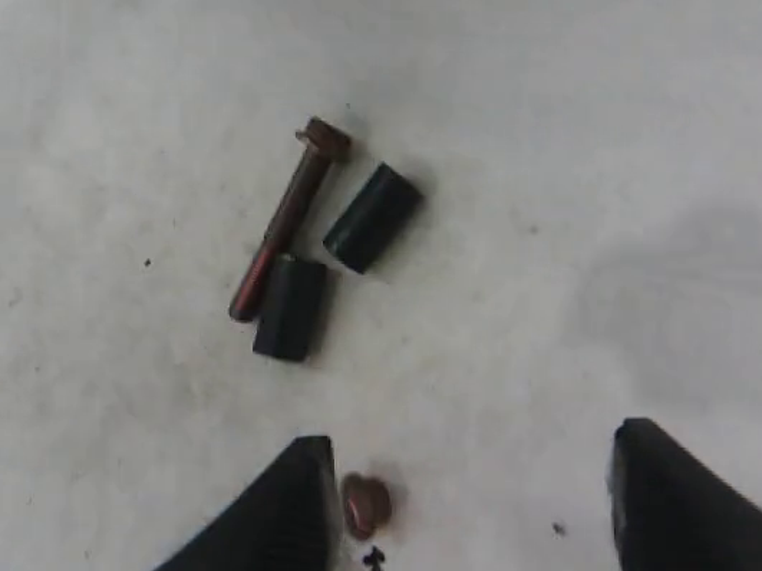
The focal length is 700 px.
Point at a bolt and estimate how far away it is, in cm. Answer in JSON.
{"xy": [326, 144], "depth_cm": 23.9}
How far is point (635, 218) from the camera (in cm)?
21.9
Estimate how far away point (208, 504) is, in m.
0.237
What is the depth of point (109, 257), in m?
0.257
